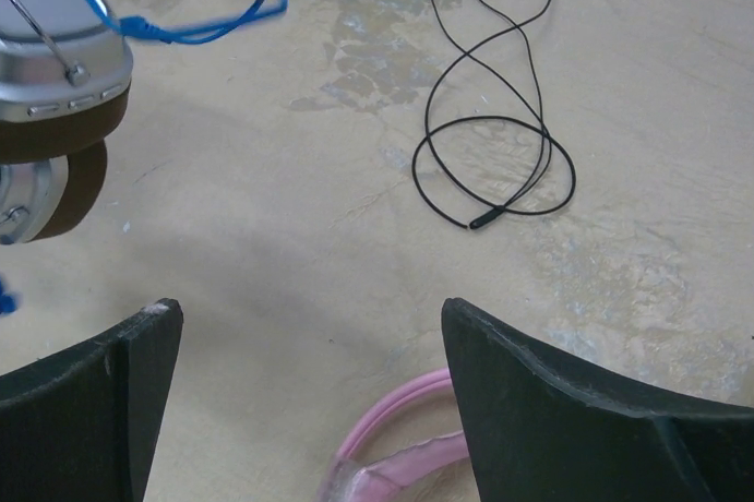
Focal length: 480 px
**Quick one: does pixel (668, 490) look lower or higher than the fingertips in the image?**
lower

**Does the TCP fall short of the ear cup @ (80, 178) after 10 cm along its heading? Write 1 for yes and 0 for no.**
0

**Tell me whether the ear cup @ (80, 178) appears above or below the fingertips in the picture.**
above

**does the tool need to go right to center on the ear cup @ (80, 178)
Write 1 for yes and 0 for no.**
0

